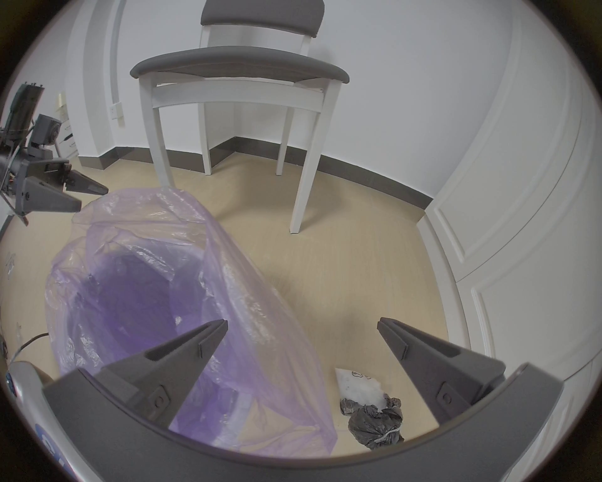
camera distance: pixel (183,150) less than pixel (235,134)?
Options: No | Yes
Yes
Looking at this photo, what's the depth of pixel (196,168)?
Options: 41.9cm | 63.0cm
63.0cm
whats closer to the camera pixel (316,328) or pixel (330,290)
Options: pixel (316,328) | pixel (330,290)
pixel (316,328)
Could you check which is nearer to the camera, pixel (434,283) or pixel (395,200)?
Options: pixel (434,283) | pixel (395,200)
pixel (434,283)
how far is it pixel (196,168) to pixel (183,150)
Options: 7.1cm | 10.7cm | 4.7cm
10.7cm
